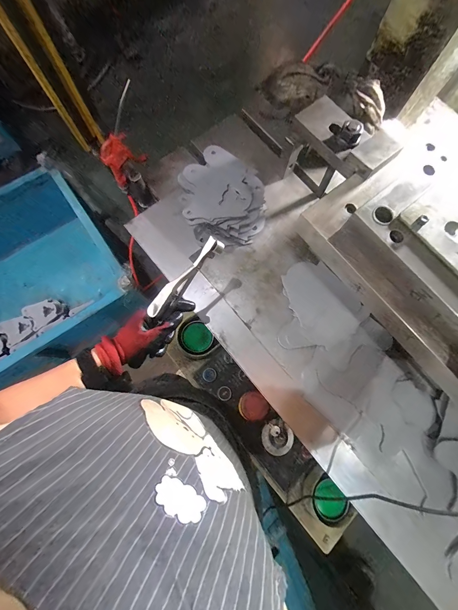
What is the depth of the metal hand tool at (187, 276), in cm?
42.2
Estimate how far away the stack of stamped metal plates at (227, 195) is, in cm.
56.5
